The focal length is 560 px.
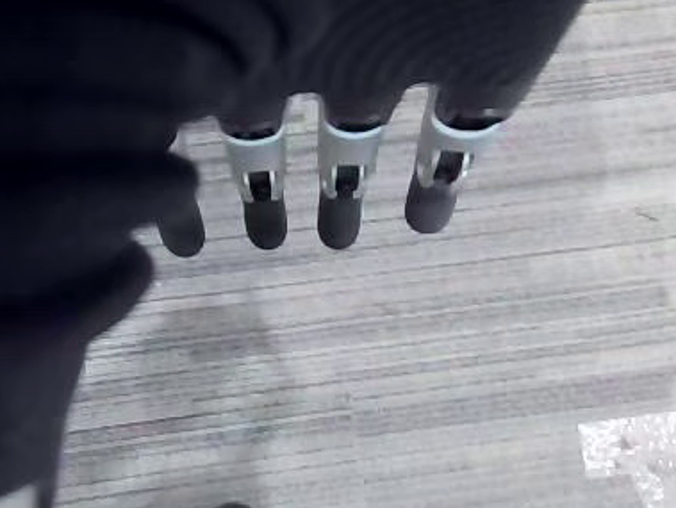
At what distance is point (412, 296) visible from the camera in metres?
0.597

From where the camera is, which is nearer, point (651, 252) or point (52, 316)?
point (52, 316)

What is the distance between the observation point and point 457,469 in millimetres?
569

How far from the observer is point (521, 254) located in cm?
63.0

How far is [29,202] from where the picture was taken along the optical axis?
63 mm

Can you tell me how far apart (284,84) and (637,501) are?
25.59 inches

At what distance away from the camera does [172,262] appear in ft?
1.835

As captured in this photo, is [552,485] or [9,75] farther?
[552,485]

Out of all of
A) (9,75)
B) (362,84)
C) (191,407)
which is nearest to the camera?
(9,75)

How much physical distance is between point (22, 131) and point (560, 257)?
2.082ft

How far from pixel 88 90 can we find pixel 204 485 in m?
0.529

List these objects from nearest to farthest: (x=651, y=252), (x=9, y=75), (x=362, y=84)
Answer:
(x=9, y=75) < (x=362, y=84) < (x=651, y=252)

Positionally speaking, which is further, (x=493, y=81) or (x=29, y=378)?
(x=493, y=81)

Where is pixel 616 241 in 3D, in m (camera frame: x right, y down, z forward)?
(0.289, -0.011, 0.651)

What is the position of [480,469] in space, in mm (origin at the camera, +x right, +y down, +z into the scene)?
(138, 213, 573)

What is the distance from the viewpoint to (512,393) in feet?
1.955

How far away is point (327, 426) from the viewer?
55.4 centimetres

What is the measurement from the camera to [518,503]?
57.3 centimetres

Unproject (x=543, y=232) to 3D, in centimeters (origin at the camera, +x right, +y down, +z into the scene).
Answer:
(21.2, -2.1, 63.9)

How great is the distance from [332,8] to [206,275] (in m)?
0.508

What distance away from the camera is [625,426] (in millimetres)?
610

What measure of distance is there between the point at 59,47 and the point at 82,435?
542 mm
